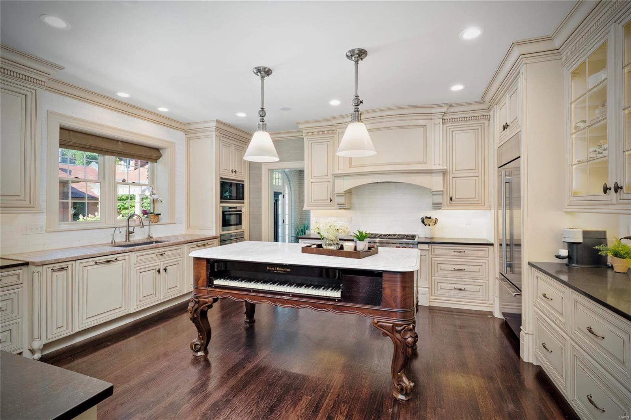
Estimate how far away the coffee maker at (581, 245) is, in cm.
238.6
